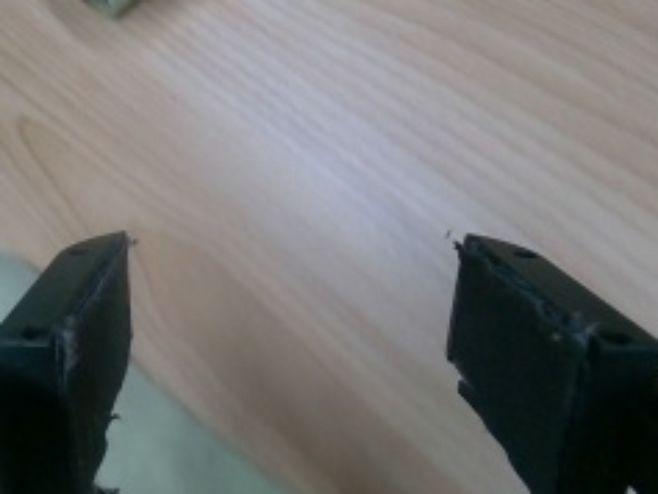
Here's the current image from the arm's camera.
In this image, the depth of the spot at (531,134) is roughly 19.1 centimeters.
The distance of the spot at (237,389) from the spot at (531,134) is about 11.5 centimeters.
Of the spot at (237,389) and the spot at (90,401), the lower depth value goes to the spot at (90,401).
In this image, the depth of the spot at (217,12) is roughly 20.7 centimeters.
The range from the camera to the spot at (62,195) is 17.7 centimeters.
